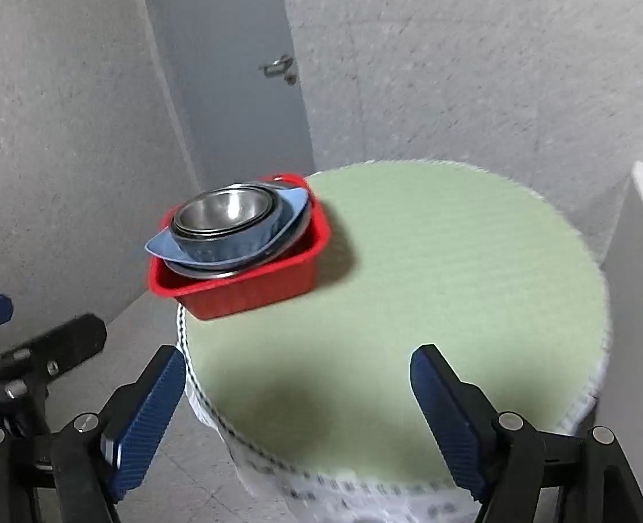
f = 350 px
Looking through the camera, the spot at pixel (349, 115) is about 1170 millimetres away.
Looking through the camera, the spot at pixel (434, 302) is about 388 millimetres away.
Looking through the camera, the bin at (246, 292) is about 385 millimetres away.
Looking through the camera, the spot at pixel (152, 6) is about 1299 millimetres away.
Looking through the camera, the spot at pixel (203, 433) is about 1163 millimetres away.
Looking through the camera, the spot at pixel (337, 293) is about 417 millimetres away.
